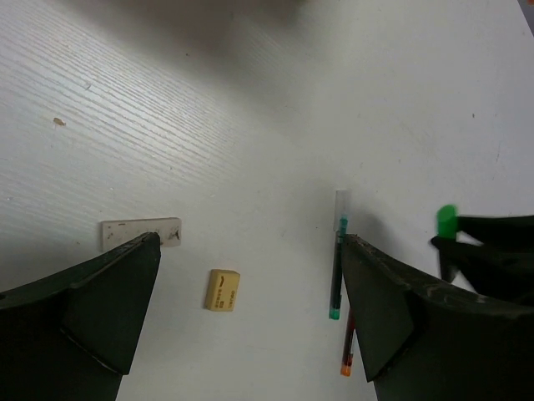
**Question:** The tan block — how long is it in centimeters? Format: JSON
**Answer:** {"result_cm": 3.4}

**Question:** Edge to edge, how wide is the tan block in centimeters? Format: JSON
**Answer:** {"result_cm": 2.4}

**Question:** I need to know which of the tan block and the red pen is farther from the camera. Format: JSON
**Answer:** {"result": "red pen"}

